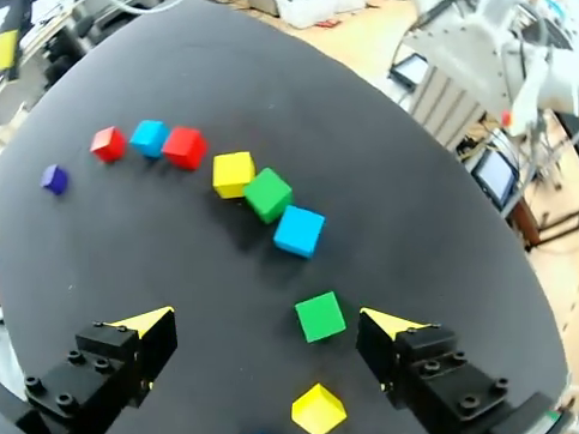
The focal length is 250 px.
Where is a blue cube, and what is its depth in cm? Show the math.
Pixel: (300, 225)
Opposite edges: (291, 252), (305, 210)
Span in the image = sqrt((305 - 291)^2 + (252 - 210)^2) = 44 px
Actual span: about 3.4 cm
Depth = focal length * actual span / span in the image = 250 * 3.4 / 44 = 19.3 cm
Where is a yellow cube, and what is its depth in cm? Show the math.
Pixel: (234, 167)
Opposite edges: (233, 154), (233, 197)
Span in the image = 197 - 154 = 43 px
Actual span: about 3.8 cm
Depth = focal length * actual span / span in the image = 250 * 3.8 / 43 = 22.1 cm
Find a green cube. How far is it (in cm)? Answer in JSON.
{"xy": [319, 313], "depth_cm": 17.0}
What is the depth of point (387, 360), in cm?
7.3
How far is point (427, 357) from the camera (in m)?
0.059
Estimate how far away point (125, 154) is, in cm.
27.7
